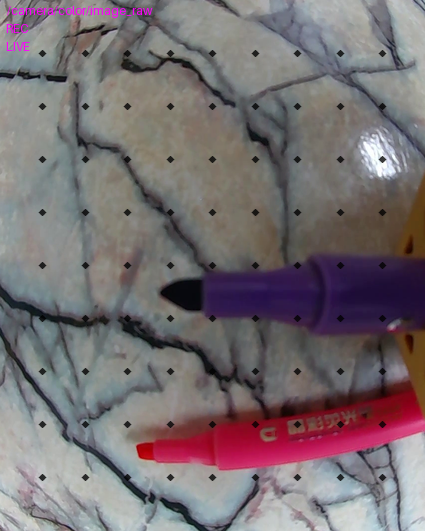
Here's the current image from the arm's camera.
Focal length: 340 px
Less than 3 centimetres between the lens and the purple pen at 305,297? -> no
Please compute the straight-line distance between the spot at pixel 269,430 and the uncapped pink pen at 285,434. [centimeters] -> 0.5 centimetres
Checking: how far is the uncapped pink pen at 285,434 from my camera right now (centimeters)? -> 8.5 centimetres
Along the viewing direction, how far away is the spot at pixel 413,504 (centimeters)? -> 9.4 centimetres
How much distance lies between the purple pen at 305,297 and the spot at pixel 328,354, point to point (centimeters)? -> 5.2 centimetres
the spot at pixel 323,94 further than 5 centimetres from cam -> yes
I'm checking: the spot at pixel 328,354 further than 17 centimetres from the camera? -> no
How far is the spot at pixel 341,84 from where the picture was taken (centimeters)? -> 9.2 centimetres
